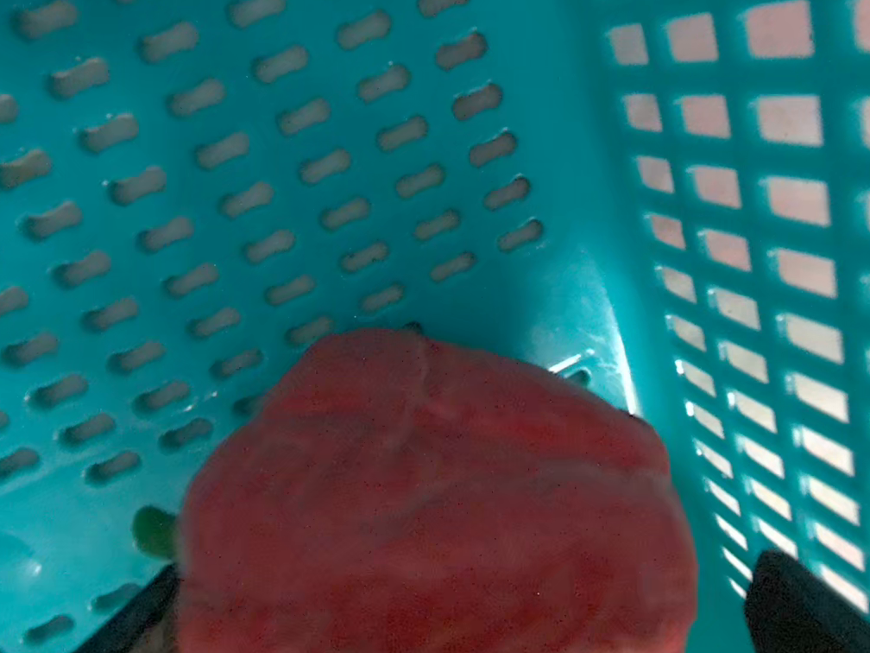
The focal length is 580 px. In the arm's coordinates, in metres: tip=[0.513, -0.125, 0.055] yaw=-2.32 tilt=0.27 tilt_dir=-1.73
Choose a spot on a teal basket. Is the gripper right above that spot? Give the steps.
Teal basket: at (742, 44)
Spot straight below the gripper: (431, 431)
Gap right in the picture ~ 0.035 m
Gap up in the picture ~ 0.078 m
Picture right, in the arm's axes = (cos(yaw), sin(yaw)) = (cos(-2.32), sin(-2.32)) = (-0.681, -0.732)
Picture up, in the arm's axes = (-sin(yaw), cos(yaw)) = (0.732, -0.681)
Move = gap right * picture right + gap up * picture up = 0.035 * (-0.681, -0.732) + 0.078 * (0.732, -0.681) = (0.033, -0.079) m
New position = tip + move = (0.513, -0.125) + (0.033, -0.079) = (0.546, -0.204) m
Length of the move = sqrt(0.033**2 + (-0.079)**2) = 0.086 m
Lined up (within 0.02 m)? 0.086 >= 0.02, so no
